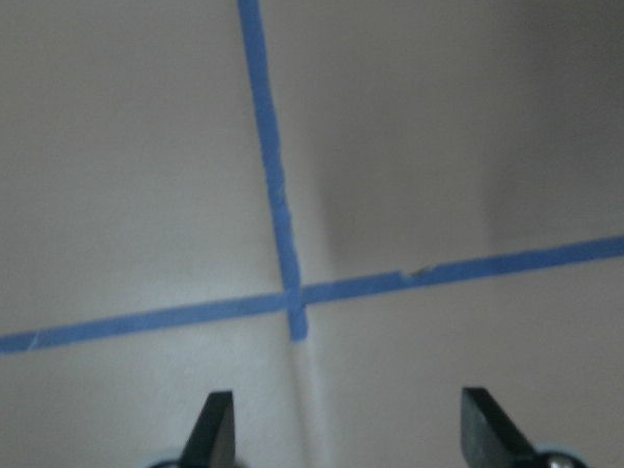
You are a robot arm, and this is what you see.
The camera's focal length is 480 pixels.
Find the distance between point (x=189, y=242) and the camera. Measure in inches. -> 9.5
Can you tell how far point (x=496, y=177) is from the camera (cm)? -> 23.1
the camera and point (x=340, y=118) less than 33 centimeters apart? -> yep
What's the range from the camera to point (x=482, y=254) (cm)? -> 23.7
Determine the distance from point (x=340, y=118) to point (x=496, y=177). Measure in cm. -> 8.0
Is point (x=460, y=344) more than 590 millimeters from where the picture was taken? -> nope
